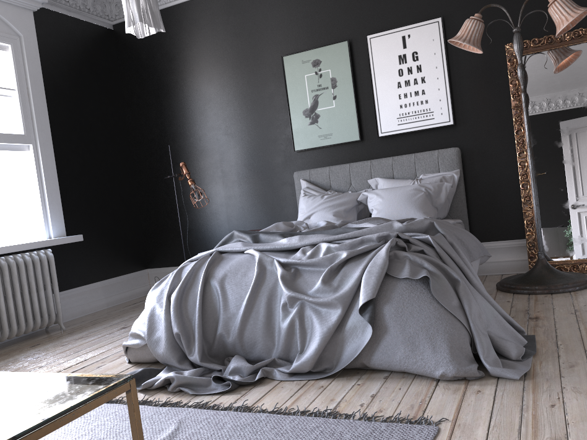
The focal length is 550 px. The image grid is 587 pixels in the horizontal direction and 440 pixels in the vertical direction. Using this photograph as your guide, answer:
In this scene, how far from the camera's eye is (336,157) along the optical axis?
19.8 feet

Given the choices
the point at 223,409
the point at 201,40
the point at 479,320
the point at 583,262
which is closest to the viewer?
the point at 223,409

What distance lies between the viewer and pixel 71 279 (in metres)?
6.05

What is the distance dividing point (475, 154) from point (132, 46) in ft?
14.6

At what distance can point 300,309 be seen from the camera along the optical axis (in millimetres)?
3200

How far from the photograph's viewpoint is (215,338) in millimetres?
3405

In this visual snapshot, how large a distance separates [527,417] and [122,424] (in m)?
1.88

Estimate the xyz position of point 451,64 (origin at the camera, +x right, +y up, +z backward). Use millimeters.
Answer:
(1562, 1540, -5472)

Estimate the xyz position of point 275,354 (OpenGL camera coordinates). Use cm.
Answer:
(-11, -80, -327)

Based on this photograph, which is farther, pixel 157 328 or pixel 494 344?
pixel 157 328

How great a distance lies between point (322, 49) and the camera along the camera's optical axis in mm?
5934

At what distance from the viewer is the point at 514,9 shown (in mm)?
5200

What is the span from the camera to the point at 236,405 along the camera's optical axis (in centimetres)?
279

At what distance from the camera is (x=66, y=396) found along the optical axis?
4.77 feet

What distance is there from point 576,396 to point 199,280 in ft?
7.48

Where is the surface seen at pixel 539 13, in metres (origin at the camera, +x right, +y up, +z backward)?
(2.27, 1.91, -5.12)

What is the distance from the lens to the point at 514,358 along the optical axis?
9.57ft

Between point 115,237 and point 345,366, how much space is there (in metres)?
4.46

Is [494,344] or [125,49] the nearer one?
[494,344]

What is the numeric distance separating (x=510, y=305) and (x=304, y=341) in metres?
1.85

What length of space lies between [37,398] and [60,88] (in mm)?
5472

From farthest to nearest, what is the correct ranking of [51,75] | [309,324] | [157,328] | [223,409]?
[51,75], [157,328], [309,324], [223,409]

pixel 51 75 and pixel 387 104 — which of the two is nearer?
pixel 387 104
